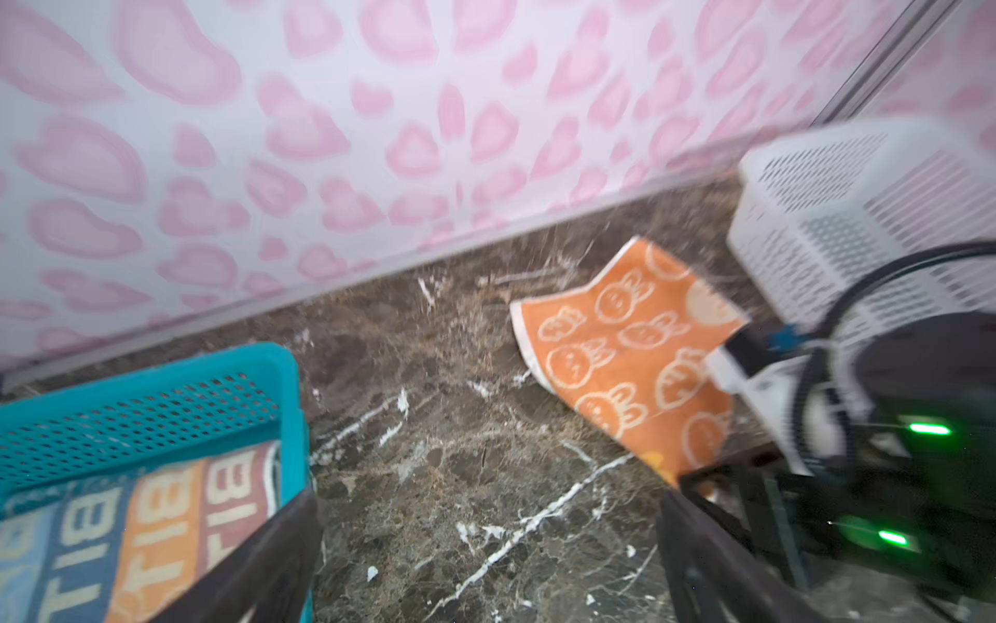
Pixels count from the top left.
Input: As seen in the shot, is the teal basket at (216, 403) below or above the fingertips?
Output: above
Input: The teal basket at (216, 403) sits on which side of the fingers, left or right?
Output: left
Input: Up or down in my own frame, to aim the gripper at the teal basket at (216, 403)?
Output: down
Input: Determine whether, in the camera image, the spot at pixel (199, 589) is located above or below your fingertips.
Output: below
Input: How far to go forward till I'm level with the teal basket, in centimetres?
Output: 19.0
